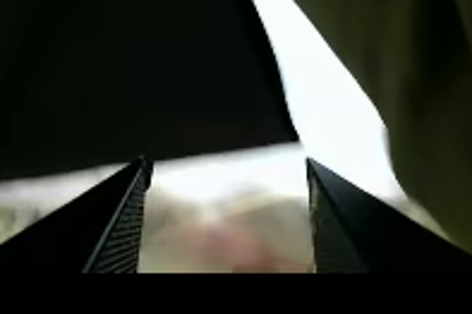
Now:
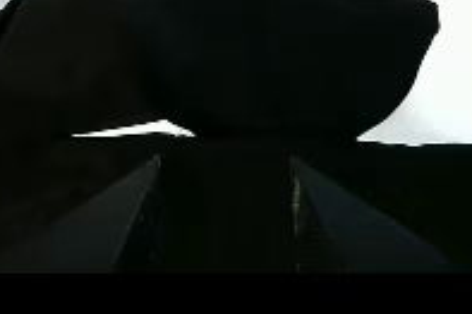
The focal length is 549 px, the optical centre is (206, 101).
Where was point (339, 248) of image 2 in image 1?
on the gripper
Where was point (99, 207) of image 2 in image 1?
on the gripper
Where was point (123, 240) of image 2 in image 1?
on the gripper
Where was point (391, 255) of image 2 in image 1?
on the gripper
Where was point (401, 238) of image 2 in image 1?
on the gripper
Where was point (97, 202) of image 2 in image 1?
on the gripper
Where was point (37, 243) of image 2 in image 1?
on the gripper
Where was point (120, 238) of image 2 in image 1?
on the gripper
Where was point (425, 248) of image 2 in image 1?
on the gripper
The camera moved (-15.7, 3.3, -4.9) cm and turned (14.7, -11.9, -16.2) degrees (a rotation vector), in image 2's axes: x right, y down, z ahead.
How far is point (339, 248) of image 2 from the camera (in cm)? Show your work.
Same point in image 1: it moves with the camera, so can't triangulate
Estimated depth ≈ 11.7 cm
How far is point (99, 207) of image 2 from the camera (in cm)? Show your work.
Same point in image 1: it moves with the camera, so can't triangulate
Estimated depth ≈ 12.9 cm
